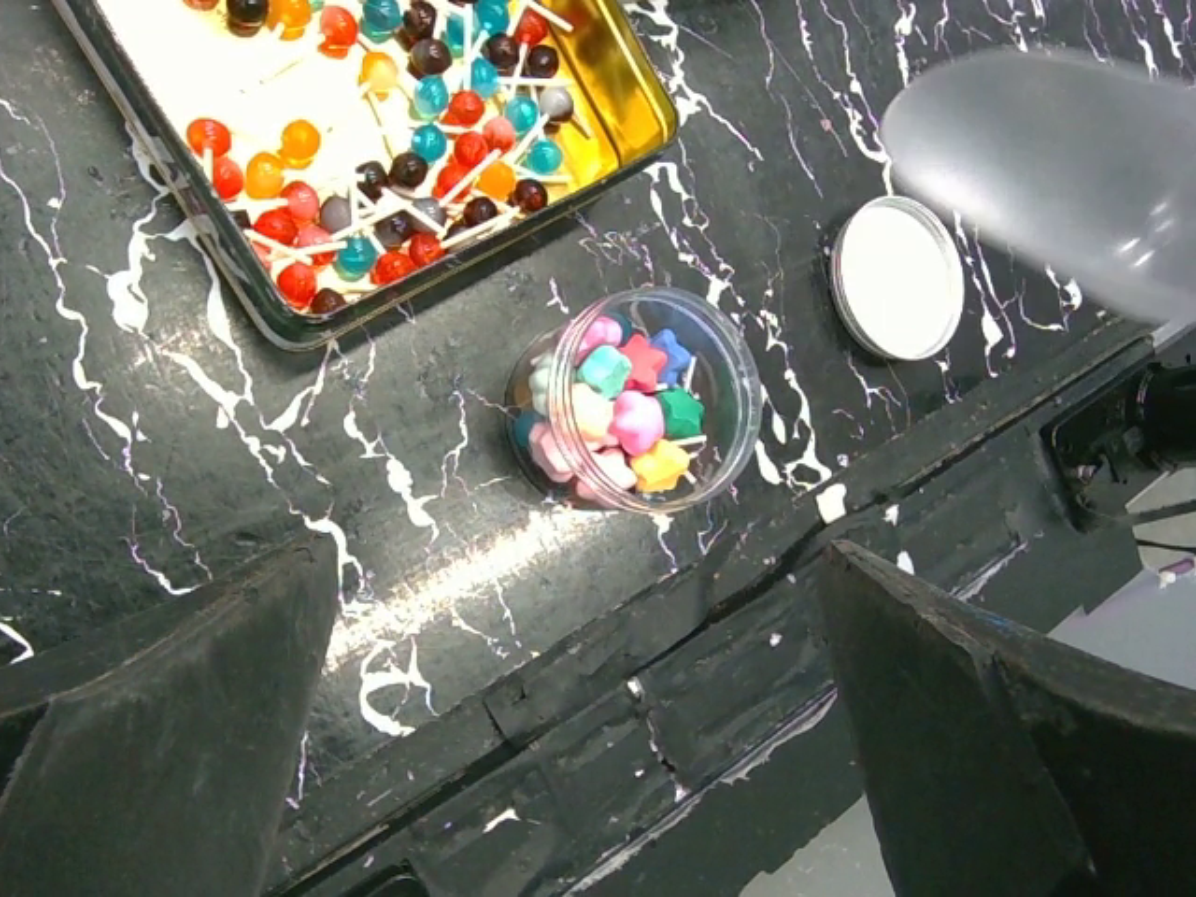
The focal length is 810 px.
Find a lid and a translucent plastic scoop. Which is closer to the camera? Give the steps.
Lid: pixel (896, 260), depth ≈ 42.4 cm
Translucent plastic scoop: pixel (1187, 200), depth ≈ 20.7 cm
Depths: 20.7 < 42.4
Answer: translucent plastic scoop
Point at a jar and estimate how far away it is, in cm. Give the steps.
Position in the image: (582, 425)
Edges: (505, 400), (761, 400)
Apparent span = 761 - 505 = 256 px
Actual span ≈ 10.0 cm
Distance = focal length * actual span / apparent span = 810 * 10.0 / 256 = 31.6 cm
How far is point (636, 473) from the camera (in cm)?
31.7
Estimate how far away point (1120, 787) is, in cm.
6.6
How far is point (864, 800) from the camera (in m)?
0.40
